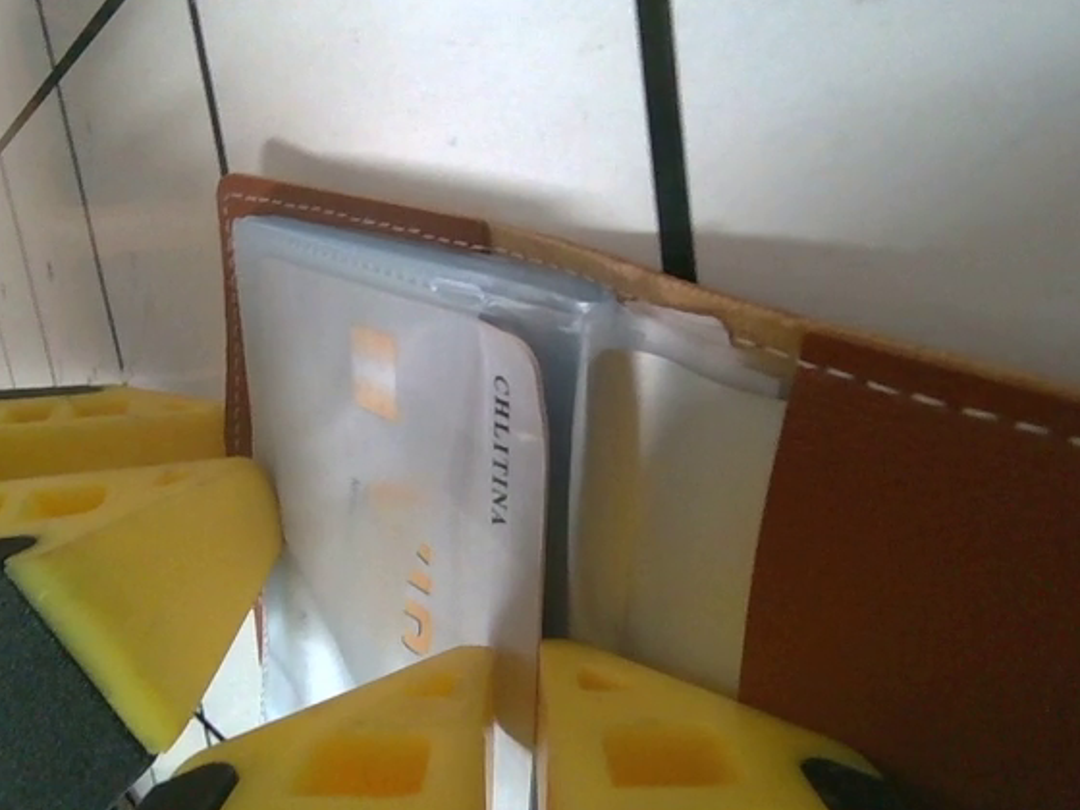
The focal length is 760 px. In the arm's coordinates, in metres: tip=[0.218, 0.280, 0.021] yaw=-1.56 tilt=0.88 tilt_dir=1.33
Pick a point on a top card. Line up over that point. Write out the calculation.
Top card: pixel (431, 492)
Spot straight below the gripper: (513, 684)
Error right in the picture ≈ -0.011 m
Error up in the picture ≈ 0.023 m
Picture right, in the arm's axes = (cos(yaw), sin(yaw)) = (cos(-1.56), sin(-1.56)) = (0.011, -1.000)
Picture up, in the arm's axes = (-sin(yaw), cos(yaw)) = (1.000, 0.011)
Move = error right · picture right + error up · picture up = -0.011 · (0.011, -1.000) + 0.023 · (1.000, 0.011) = (0.023, 0.011) m
Target = tip + move = (0.218, 0.280) + (0.023, 0.011) = (0.241, 0.291) m
Distance to move = √(0.023² + 0.011²) = 0.025 m
Already lined up (within 0.02 m)? 0.025 ≥ 0.02, so no
